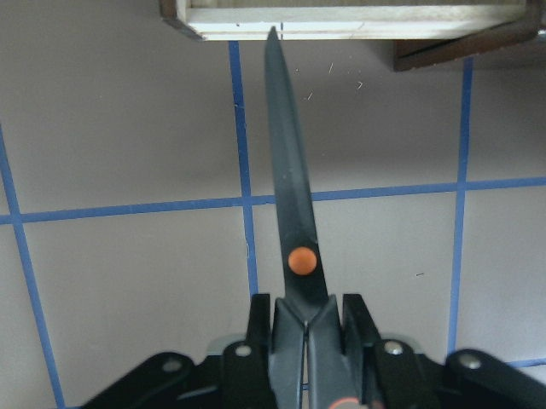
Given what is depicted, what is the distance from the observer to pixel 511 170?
0.435 meters

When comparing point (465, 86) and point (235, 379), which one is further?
point (465, 86)

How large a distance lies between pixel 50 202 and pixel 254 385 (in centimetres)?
38.5

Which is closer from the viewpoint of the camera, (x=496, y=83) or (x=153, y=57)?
(x=153, y=57)

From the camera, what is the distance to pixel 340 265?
1.436 ft

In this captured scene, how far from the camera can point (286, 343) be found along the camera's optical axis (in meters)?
0.142

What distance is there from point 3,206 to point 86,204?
83mm

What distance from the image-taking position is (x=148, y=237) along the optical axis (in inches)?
16.23

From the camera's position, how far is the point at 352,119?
0.409m

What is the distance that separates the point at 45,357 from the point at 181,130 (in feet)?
0.968

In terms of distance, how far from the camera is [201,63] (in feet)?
1.268

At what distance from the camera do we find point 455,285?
0.457 m

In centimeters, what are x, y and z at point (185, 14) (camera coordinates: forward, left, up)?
(22.8, 5.3, 10.9)

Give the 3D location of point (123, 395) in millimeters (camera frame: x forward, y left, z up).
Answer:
(95, 37, -46)

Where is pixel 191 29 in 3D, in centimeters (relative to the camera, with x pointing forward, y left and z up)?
(24.5, 5.3, 10.9)

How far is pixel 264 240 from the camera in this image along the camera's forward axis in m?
0.424

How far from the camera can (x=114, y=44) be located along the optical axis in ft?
1.238

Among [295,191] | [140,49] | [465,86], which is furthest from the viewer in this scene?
[465,86]

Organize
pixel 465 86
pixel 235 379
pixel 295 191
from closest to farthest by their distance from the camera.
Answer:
pixel 235 379
pixel 295 191
pixel 465 86

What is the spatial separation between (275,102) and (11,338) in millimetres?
441

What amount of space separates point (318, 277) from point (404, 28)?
18.9 cm

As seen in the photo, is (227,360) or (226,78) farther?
(226,78)

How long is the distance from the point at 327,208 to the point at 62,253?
28.2 centimetres
